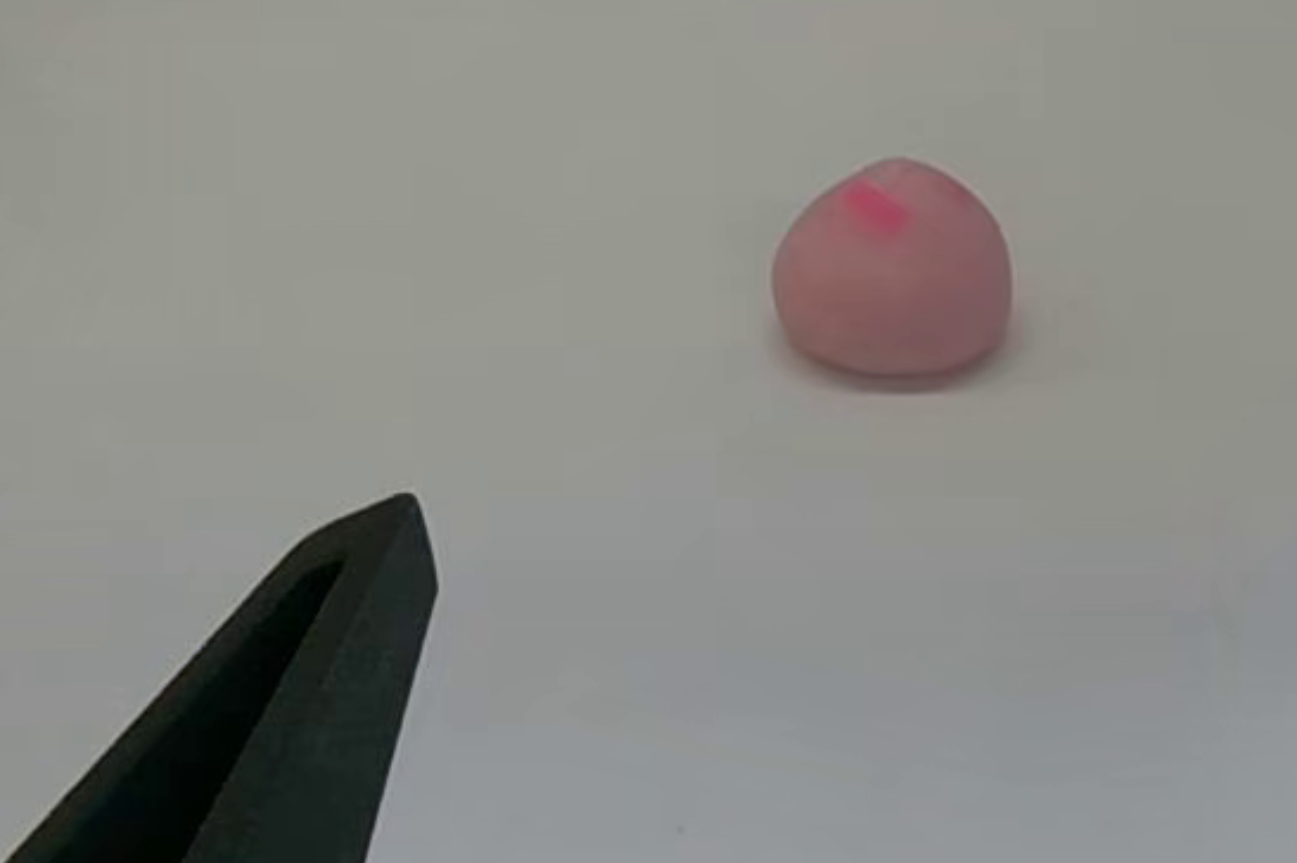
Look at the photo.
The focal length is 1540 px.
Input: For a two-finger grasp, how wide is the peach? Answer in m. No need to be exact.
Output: 0.06 m
